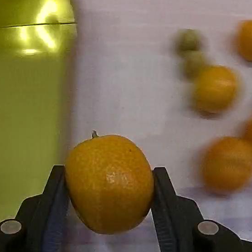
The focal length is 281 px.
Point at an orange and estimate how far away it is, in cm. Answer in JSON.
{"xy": [109, 183], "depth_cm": 10.0}
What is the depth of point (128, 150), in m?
0.11
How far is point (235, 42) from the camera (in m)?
0.23
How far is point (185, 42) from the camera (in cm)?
23.0
